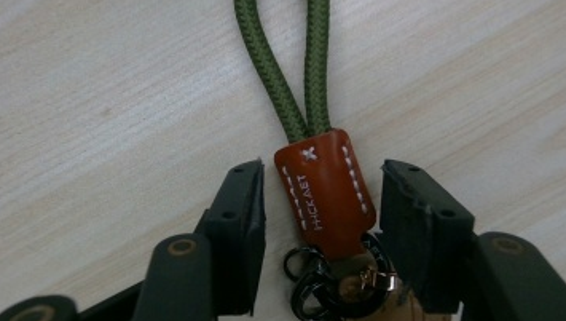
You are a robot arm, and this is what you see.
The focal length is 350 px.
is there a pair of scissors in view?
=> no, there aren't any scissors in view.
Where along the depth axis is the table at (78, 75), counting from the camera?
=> approximately 119 mm
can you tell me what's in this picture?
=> a green cord lanyard with a stitched brown leather tag and some black rings lies on a pale wood-grain surface, between the black jaws of a gripper.
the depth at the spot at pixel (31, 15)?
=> approximately 118 mm
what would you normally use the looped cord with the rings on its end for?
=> it's normally used for carrying or hanging things like keys.
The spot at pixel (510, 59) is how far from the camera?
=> approximately 116 mm
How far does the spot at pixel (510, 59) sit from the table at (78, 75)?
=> approximately 148 mm
